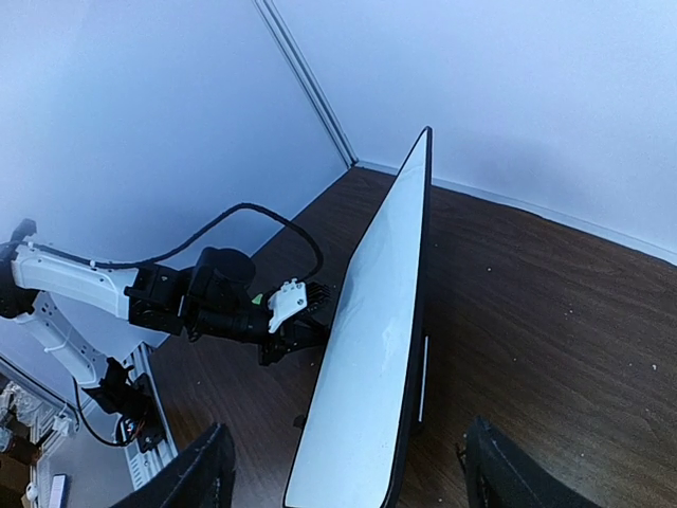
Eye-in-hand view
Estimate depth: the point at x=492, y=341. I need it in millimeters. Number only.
430
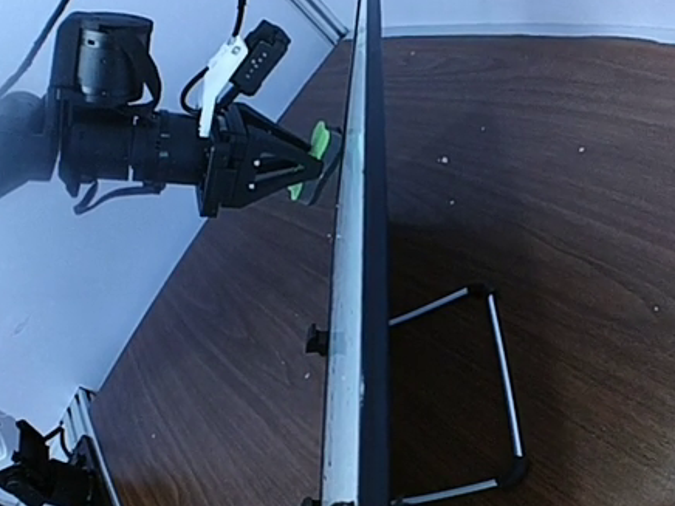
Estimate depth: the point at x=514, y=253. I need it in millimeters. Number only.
391
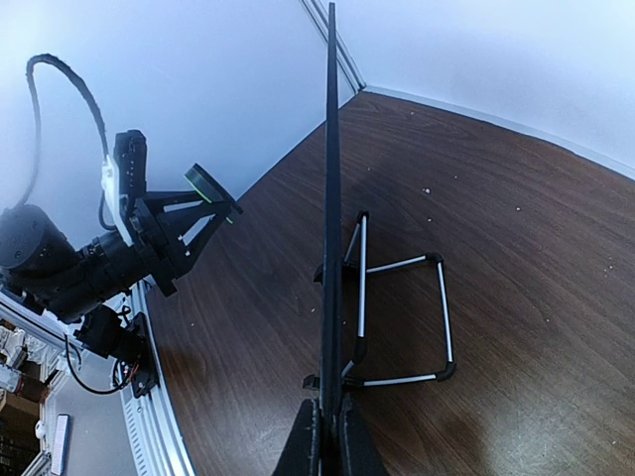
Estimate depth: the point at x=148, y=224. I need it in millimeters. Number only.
265
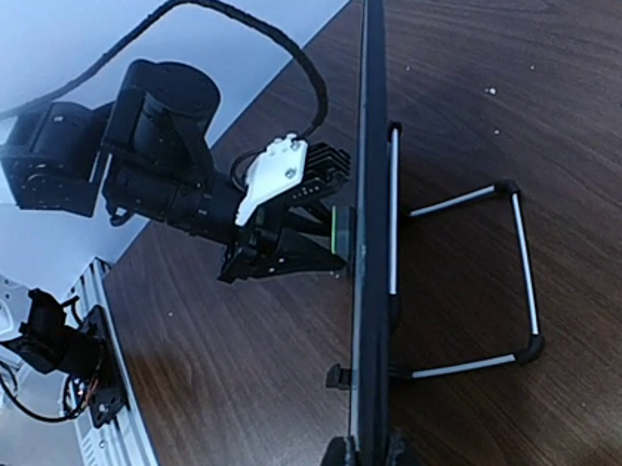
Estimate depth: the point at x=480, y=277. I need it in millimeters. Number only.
378
